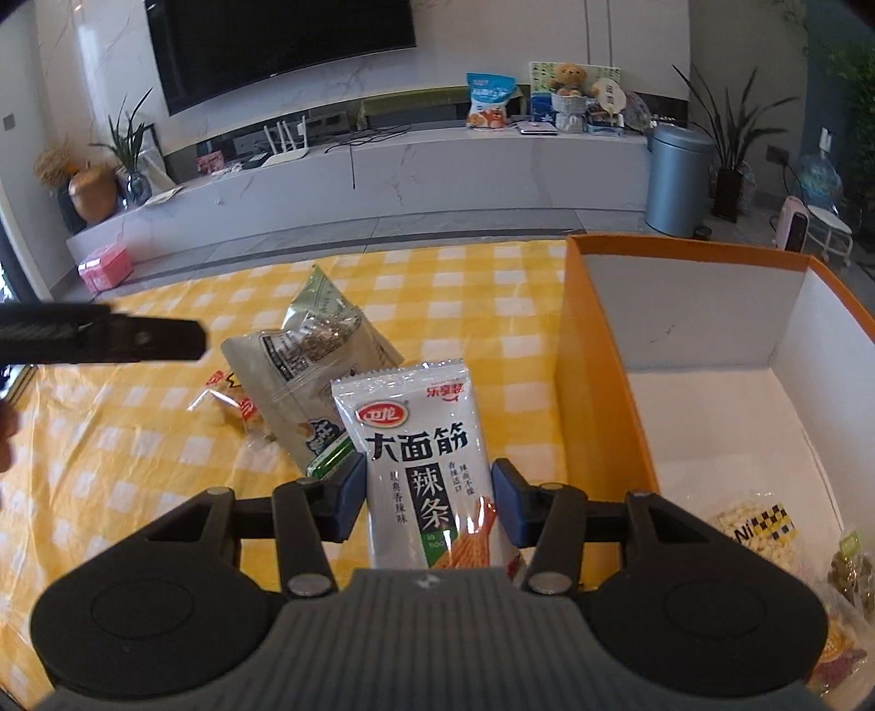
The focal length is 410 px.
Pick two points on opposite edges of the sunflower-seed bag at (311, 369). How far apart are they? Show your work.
Real size: about 9.5 cm
Edges: (259, 413), (370, 322)
Size in pixels = sqrt((370 - 259)^2 + (413 - 322)^2) = 144 px
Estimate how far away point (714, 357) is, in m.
0.272
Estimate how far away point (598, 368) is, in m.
0.172
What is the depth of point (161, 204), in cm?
157.2
